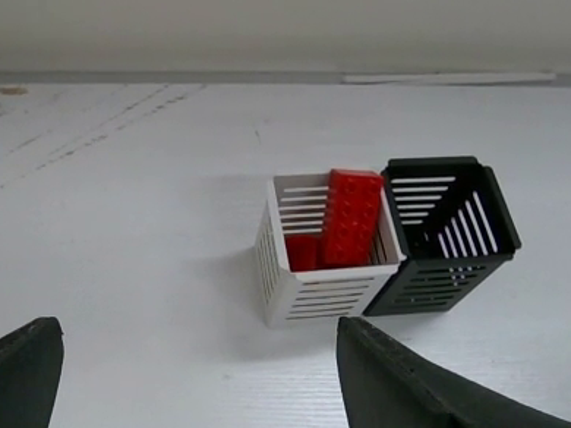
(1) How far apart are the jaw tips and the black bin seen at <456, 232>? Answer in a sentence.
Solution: From the end effector fingertips to the black bin seen at <456, 232> it is 0.37 m.
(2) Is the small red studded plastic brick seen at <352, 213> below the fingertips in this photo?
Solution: No.
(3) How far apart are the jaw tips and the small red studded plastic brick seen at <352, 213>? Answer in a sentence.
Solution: From the end effector fingertips to the small red studded plastic brick seen at <352, 213> it is 0.27 m.
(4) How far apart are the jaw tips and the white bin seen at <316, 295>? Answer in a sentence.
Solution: From the end effector fingertips to the white bin seen at <316, 295> it is 0.27 m.
